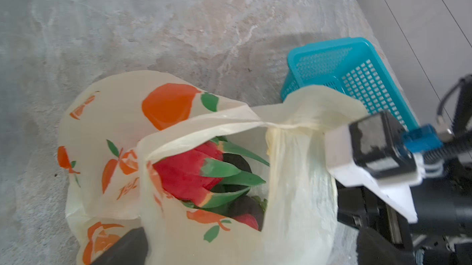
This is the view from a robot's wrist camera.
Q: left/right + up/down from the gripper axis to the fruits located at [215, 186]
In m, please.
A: 0.046 m to the left, then 0.108 m down
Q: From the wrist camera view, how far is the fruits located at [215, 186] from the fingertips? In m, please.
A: 0.174 m
